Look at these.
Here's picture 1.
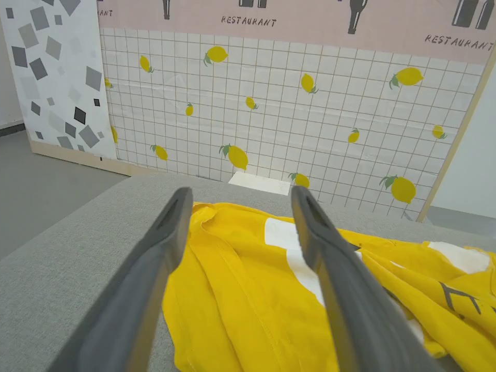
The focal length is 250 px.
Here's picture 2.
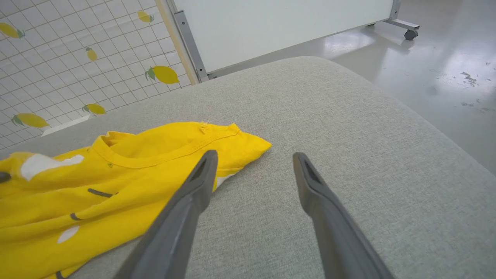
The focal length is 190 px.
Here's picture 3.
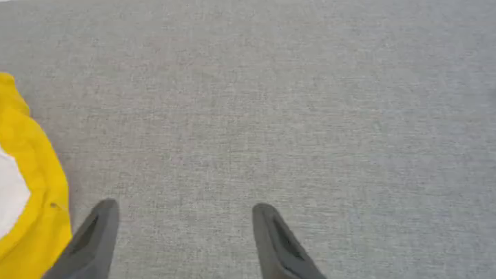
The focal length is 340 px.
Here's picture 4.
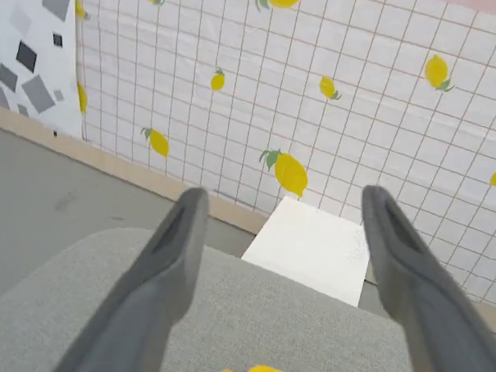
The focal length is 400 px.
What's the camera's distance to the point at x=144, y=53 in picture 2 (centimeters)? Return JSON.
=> {"result_cm": 69.3}
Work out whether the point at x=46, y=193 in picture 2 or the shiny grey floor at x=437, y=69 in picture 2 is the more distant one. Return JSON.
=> {"result": "shiny grey floor at x=437, y=69 in picture 2"}
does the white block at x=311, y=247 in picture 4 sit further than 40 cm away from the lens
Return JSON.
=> {"result": true}
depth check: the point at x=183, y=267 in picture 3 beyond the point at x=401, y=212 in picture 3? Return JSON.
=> {"result": false}
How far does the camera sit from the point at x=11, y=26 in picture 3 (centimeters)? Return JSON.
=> {"result_cm": 26.2}
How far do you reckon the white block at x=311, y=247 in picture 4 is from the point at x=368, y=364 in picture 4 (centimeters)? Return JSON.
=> {"result_cm": 45.1}
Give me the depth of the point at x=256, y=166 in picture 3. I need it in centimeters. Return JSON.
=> {"result_cm": 20.2}
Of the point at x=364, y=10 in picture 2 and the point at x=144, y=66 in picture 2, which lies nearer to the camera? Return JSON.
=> {"result": "point at x=144, y=66 in picture 2"}
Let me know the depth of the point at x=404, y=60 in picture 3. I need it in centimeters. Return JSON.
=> {"result_cm": 26.6}
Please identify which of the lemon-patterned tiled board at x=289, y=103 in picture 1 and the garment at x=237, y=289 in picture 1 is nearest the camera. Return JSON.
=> {"result": "garment"}
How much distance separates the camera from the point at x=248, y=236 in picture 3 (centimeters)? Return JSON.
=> {"result_cm": 17.7}
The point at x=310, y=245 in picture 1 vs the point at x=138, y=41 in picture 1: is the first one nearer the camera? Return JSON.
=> {"result": true}
